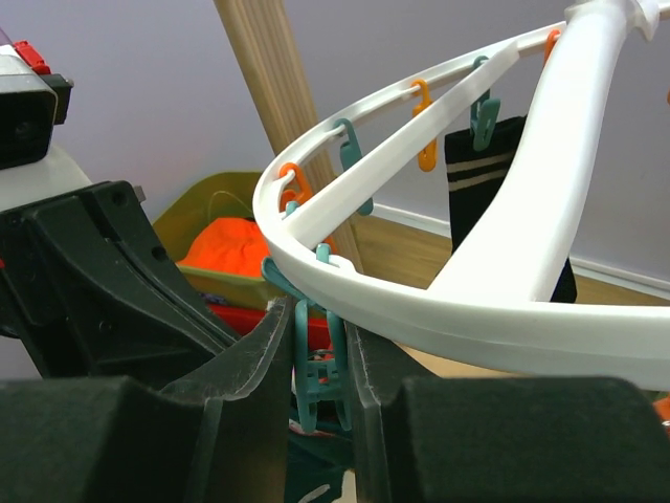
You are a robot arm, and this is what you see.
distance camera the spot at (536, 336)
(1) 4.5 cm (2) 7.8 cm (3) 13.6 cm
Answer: (2)
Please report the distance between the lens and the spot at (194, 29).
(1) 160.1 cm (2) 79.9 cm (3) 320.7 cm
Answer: (2)
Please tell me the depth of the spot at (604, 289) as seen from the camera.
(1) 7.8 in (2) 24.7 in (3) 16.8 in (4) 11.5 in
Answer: (2)
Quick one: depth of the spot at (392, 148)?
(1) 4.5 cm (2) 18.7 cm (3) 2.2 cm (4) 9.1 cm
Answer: (2)
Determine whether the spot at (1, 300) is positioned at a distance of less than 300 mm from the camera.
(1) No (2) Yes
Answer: (2)
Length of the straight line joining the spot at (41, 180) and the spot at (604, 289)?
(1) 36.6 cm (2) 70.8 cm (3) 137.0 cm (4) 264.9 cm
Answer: (2)
